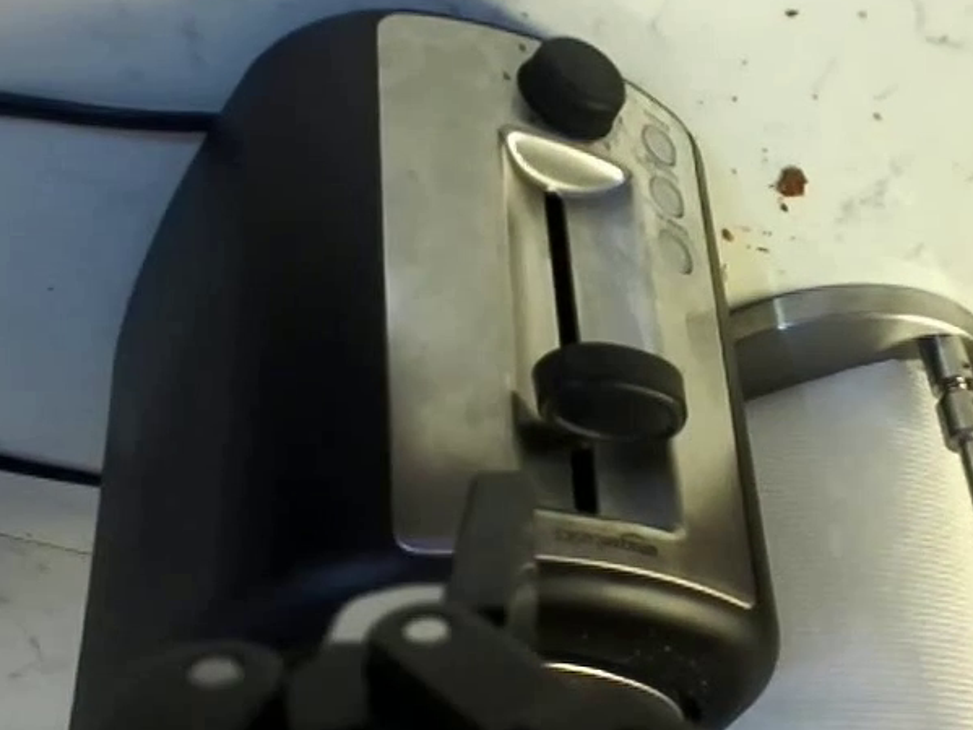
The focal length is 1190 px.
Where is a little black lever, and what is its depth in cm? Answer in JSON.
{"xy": [611, 391], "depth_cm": 25.7}
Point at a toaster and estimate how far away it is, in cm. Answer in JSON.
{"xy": [455, 338], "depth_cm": 26.5}
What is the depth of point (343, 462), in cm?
24.6
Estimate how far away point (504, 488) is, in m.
0.150
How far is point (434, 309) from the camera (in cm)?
26.8
